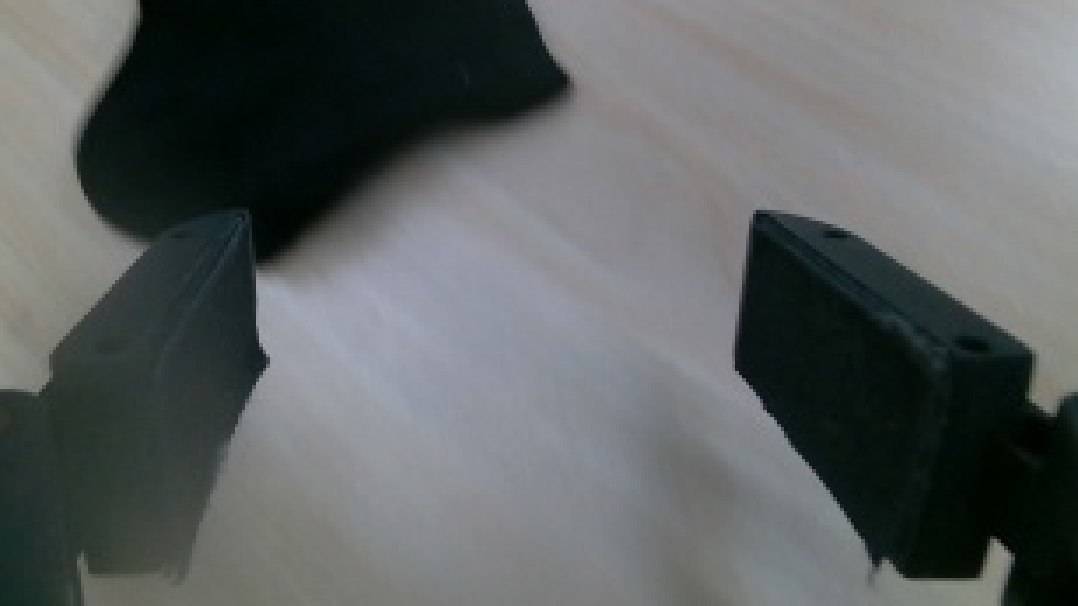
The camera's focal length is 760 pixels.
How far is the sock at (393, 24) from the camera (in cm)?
17.9
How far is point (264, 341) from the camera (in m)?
0.138
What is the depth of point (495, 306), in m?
0.137
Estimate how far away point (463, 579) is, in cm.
11.6
